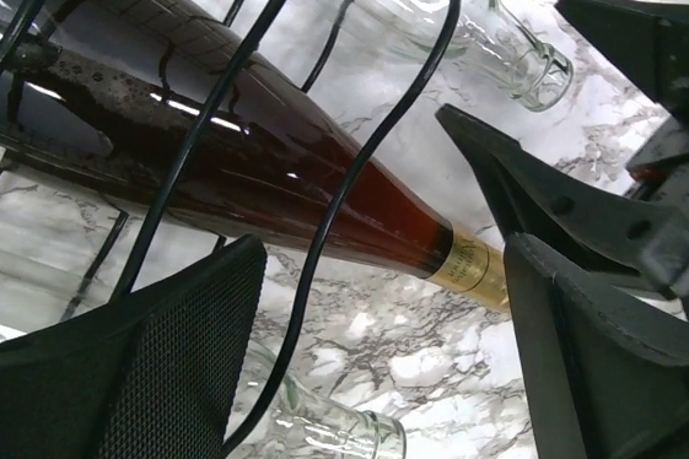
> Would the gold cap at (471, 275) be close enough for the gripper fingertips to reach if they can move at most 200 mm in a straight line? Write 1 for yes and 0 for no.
1
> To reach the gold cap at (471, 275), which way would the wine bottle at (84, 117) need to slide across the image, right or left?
Right
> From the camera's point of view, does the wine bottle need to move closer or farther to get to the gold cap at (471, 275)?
Farther
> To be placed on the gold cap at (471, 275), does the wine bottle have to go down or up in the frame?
Down
